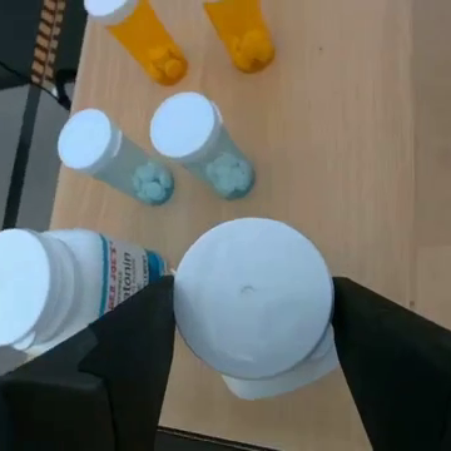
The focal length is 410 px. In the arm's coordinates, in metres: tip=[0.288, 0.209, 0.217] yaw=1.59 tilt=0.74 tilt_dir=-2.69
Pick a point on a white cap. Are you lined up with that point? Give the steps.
White cap: at (254, 287)
Where the gripper would land if lowered straight down: (255, 300)
Error right in the picture ~ 0.004 m
Error up in the picture ~ 0.001 m
Picture right, in the arm's axes = (cos(yaw), sin(yaw)) = (cos(1.59), sin(1.59)) = (-0.019, 1.000)
Picture up, in the arm's axes = (-sin(yaw), cos(yaw)) = (-1.000, -0.019)
Move = error right * picture right + error up * picture up = 0.004 * (-0.019, 1.000) + 0.001 * (-1.000, -0.019) = (-0.001, 0.004) m
Goal = tip + move = (0.288, 0.209) + (-0.001, 0.004) = (0.287, 0.213) m
Length of the move = sqrt((-0.001)**2 + 0.004**2) = 0.004 m
Lined up (within 0.02 m)? 0.004 < 0.02, so yes
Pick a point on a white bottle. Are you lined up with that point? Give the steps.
White bottle: at (48, 279)
Where the gripper would land if lowered straight down: (255, 300)
Error right in the picture ~ -0.065 m
Error up in the picture ~ 0.009 m
Picture right, in the arm's axes = (cos(yaw), sin(yaw)) = (cos(1.59), sin(1.59)) = (-0.019, 1.000)
Picture up, in the arm's axes = (-sin(yaw), cos(yaw)) = (-1.000, -0.019)
Move = error right * picture right + error up * picture up = -0.065 * (-0.019, 1.000) + 0.009 * (-1.000, -0.019) = (-0.008, -0.065) m
Goal = tip + move = (0.288, 0.209) + (-0.008, -0.065) = (0.280, 0.144) m
Length of the move = sqrt((-0.008)**2 + (-0.065)**2) = 0.065 m
Lined up (within 0.02 m)? 0.065 >= 0.02, so no
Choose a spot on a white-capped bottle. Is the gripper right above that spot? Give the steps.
White-capped bottle: at (98, 152)
Where the gripper would land if lowered straight down: (255, 300)
Error right in the picture ~ -0.065 m
Error up in the picture ~ 0.063 m
Picture right, in the arm's axes = (cos(yaw), sin(yaw)) = (cos(1.59), sin(1.59)) = (-0.019, 1.000)
Picture up, in the arm's axes = (-sin(yaw), cos(yaw)) = (-1.000, -0.019)
Move = error right * picture right + error up * picture up = -0.065 * (-0.019, 1.000) + 0.063 * (-1.000, -0.019) = (-0.062, -0.066) m
Goal = tip + move = (0.288, 0.209) + (-0.062, -0.066) = (0.226, 0.143) m
Length of the move = sqrt((-0.062)**2 + (-0.066)**2) = 0.091 m
Lined up (within 0.02 m)? 0.091 >= 0.02, so no
